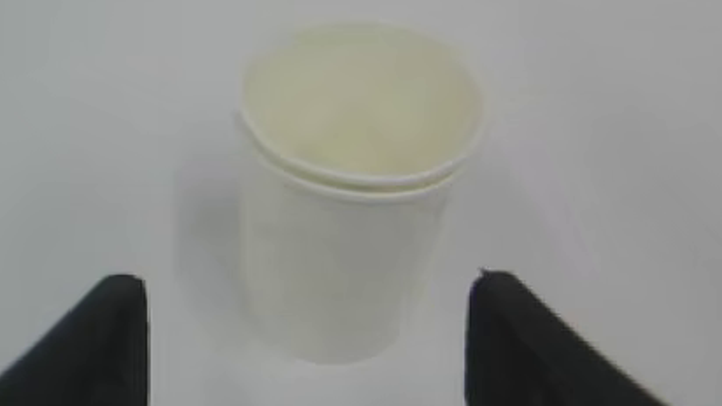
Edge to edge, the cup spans 6 centimetres.
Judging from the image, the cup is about 10 centimetres long.
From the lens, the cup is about 26 centimetres away.
